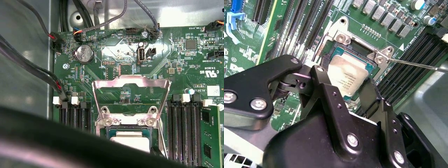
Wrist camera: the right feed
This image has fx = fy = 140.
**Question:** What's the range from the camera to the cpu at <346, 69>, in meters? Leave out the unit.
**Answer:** 0.145

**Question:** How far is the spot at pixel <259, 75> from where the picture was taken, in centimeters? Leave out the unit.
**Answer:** 7.5

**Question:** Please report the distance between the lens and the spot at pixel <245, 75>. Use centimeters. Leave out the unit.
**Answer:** 7.0

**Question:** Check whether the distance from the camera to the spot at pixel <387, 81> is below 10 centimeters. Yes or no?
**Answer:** no

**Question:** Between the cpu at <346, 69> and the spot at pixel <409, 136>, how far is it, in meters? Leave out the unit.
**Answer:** 0.082

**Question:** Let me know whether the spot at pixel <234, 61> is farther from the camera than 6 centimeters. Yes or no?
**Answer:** yes

